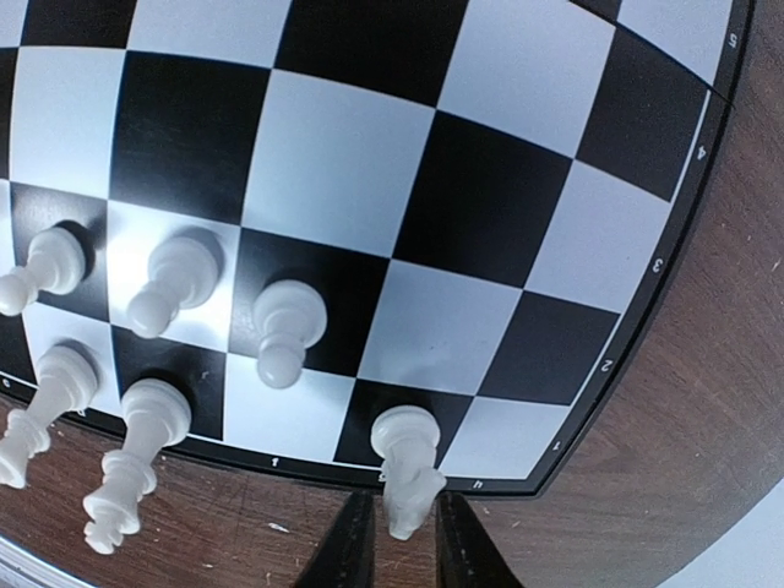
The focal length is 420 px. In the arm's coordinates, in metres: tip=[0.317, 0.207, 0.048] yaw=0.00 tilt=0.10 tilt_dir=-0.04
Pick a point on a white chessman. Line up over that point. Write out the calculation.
White chessman: at (407, 434)
Where the gripper would land: (404, 513)
Gap right in the picture ≈ 0.003 m
Gap up in the picture ≈ 0.015 m
Picture right, in the arm's axes = (cos(yaw), sin(yaw)) = (cos(0.00), sin(0.00)) = (1.000, 0.000)
Picture up, in the arm's axes = (-sin(yaw), cos(yaw)) = (0.000, 1.000)
Move = gap right * picture right + gap up * picture up = 0.003 * (1.000, 0.000) + 0.015 * (0.000, 1.000) = (0.003, 0.015) m
Goal = tip + move = (0.317, 0.207) + (0.003, 0.015) = (0.320, 0.222) m
Distance to move = sqrt(0.003^2 + 0.015^2) = 0.015 m
Lined up to begin with (within 0.02 m)? 0.015 < 0.02, so yes
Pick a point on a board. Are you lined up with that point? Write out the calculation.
Board: at (478, 172)
Where the gripper would land: (404, 513)
Gap right in the picture ≈ 0.018 m
Gap up in the picture ≈ 0.076 m
Picture right, in the arm's axes = (cos(yaw), sin(yaw)) = (cos(0.00), sin(0.00)) = (1.000, 0.000)
Picture up, in the arm's axes = (-sin(yaw), cos(yaw)) = (0.000, 1.000)
Move = gap right * picture right + gap up * picture up = 0.018 * (1.000, 0.000) + 0.076 * (0.000, 1.000) = (0.018, 0.076) m
Goal = tip + move = (0.317, 0.207) + (0.018, 0.076) = (0.335, 0.283) m
Distance to move = sqrt(0.018^2 + 0.076^2) = 0.078 m
Lined up (within 0.02 m)? 0.078 >= 0.02, so no
